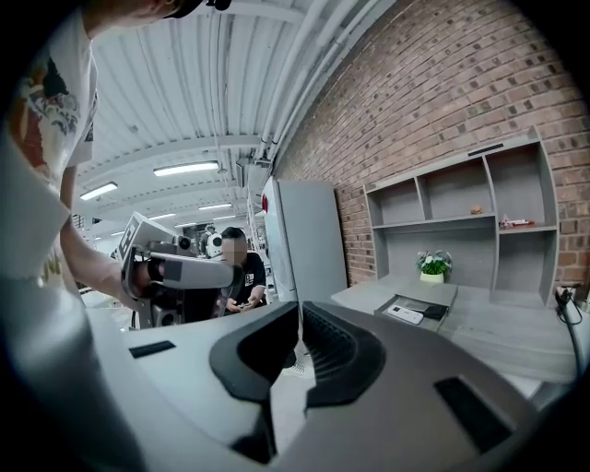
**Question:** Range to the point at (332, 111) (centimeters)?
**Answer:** about 103.5 cm

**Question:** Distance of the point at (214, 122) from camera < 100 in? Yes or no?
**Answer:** yes

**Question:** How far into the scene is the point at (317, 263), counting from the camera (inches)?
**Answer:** about 42.8 in

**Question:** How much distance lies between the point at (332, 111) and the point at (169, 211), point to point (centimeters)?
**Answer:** about 536.0 cm

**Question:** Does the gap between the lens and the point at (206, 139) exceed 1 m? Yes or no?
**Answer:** yes

